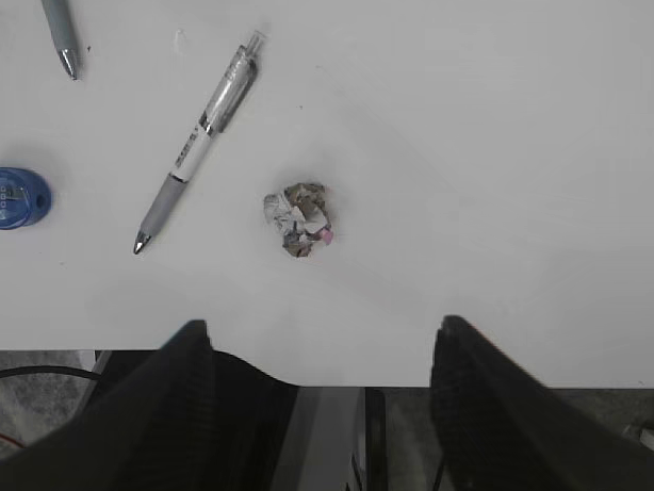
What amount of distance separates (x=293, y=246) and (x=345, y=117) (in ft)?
0.262

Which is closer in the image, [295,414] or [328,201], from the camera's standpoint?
[328,201]

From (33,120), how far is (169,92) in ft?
0.286

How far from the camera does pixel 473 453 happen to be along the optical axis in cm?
9.4

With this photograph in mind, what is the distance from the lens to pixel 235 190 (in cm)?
31.2

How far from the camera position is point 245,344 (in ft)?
1.088

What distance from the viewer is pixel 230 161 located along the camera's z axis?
0.308 meters

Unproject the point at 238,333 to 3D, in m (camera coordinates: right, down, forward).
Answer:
(-0.056, 0.055, 0.331)

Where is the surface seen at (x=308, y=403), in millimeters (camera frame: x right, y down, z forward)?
(-27, 230, 777)

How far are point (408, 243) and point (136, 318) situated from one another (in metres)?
0.177

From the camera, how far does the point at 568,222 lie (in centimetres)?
29.8

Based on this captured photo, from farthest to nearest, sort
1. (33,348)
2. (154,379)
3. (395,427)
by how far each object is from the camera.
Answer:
(395,427) → (33,348) → (154,379)

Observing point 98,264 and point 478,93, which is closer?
point 478,93

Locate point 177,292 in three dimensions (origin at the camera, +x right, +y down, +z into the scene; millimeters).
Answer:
(-94, 29, 328)

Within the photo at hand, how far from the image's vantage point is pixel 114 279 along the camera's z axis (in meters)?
0.331

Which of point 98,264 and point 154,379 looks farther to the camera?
point 98,264

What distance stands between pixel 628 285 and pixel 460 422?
250 millimetres

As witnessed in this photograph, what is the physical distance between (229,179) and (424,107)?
12.1 centimetres

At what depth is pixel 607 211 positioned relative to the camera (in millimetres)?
294

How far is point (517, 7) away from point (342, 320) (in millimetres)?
201

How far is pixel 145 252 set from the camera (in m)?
0.325

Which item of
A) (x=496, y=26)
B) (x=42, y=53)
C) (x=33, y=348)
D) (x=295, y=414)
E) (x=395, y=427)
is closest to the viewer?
(x=496, y=26)

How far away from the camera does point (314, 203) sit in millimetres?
288
